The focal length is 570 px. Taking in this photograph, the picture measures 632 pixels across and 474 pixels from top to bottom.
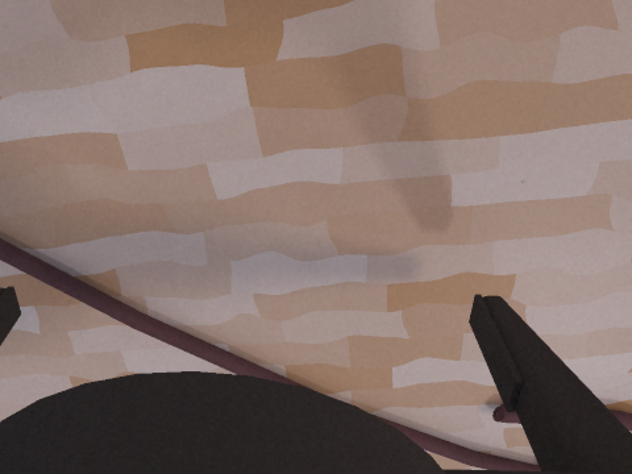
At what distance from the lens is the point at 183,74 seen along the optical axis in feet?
0.393

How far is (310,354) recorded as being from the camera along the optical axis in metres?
0.163

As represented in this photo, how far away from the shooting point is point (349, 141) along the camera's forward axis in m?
0.128

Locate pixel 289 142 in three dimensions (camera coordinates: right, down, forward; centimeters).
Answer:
(-0.6, -2.1, 12.8)

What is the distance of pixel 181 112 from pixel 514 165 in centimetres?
7.6

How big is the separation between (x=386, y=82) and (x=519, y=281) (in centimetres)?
6.4

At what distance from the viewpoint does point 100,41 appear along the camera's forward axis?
0.116 metres

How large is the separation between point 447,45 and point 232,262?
72mm

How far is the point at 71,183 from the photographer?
13.4cm

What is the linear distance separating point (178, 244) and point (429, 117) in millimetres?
69

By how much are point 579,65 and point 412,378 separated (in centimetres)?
9.4

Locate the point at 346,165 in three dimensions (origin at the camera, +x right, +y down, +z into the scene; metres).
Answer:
(0.007, -0.017, 0.131)

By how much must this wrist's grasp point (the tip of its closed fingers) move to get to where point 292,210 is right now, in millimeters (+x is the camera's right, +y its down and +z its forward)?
(11, -22, 7)

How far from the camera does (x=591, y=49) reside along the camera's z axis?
118mm

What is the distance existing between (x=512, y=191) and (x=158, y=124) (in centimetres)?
8.3

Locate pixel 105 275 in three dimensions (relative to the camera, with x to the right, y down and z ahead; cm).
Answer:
(-5.6, 1.0, 14.9)

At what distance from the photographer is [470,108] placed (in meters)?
0.124

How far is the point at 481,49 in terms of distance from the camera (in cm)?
11.7

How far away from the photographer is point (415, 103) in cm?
12.3
